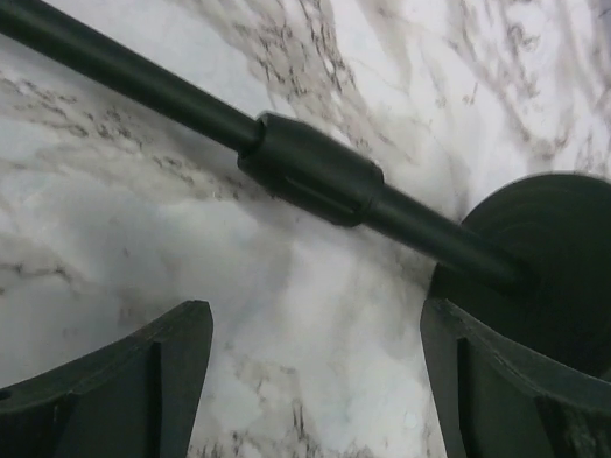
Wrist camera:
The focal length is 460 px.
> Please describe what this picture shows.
The picture shows a black pole with a thicker collar along its length and a round black base at one end, lying on a white and grey marble-patterned surface, with two dark gripper fingers at the bottom edge.
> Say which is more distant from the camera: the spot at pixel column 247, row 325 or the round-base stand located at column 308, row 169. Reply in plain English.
It's the spot at pixel column 247, row 325.
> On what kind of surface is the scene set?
The scene is set on a white surface with a grey and brownish marble pattern.
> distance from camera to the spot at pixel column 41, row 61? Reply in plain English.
I'd estimate 13.0 cm.
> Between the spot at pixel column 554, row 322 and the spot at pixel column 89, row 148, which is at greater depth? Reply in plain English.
I'd go with the spot at pixel column 554, row 322.
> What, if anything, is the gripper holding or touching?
The gripper does not appear to be holding anything.
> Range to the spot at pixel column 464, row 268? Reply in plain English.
Somewhere near 17.3 cm.
